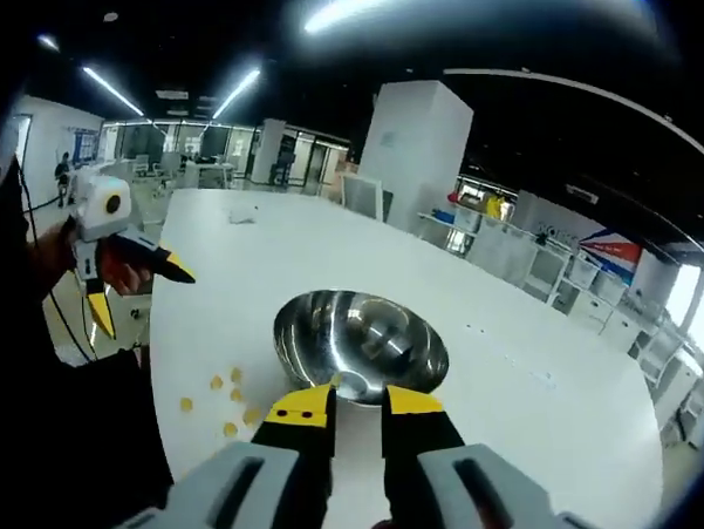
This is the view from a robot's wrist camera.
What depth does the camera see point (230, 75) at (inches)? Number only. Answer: 131.3
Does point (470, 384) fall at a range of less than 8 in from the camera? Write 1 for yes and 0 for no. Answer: 0
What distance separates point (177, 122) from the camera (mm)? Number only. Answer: 4586
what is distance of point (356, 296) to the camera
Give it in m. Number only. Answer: 0.346
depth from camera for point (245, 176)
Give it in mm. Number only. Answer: 6278
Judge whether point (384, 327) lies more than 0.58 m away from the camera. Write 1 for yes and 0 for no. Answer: 0
